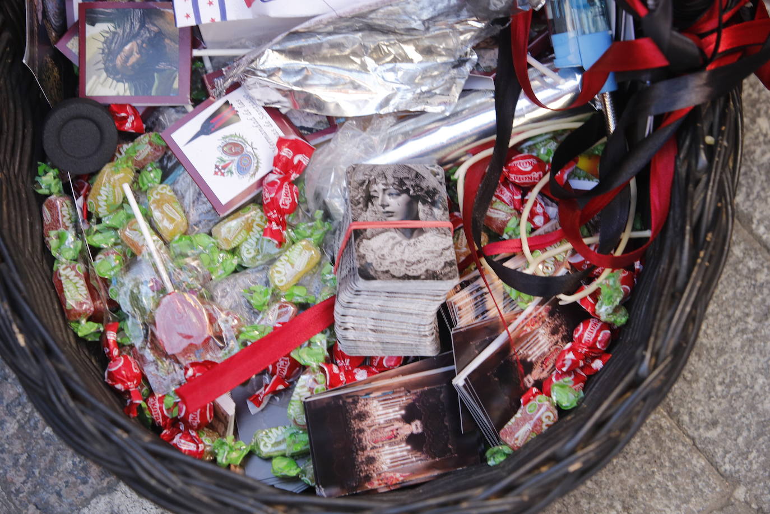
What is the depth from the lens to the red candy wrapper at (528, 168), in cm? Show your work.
Edges: (536, 156), (513, 183)
True size across the line of sight ≈ 2.1 cm
Size in the image = √((536 − 513)² + (183 − 156)²) = 35 px
Focal length ≈ 1000 px
Depth = focal length × true size ÷ size in the image = 1000 × 2.1 ÷ 35 = 60.0 cm
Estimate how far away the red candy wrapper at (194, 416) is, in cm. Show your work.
Edges: (178, 415), (214, 415)
True size across the line of sight ≈ 2.0 cm
Size in the image = 214 − 178 = 36 px
Depth = focal length × true size ÷ size in the image = 1000 × 2.0 ÷ 36 = 55.6 cm
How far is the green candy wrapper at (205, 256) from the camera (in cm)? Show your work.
Edges: (175, 239), (235, 271)
True size across the line of sight ≈ 4.0 cm
Size in the image = √((235 − 175)² + (271 − 239)²) = 68 px
Depth = focal length × true size ÷ size in the image = 1000 × 4.0 ÷ 68 = 58.8 cm
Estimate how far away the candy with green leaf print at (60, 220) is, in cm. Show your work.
Edges: (46, 198), (49, 248)
True size across the line of sight ≈ 2.9 cm
Size in the image = √((49 − 46)² + (248 − 198)²) = 50 px
Depth = focal length × true size ÷ size in the image = 1000 × 2.9 ÷ 50 = 58.0 cm
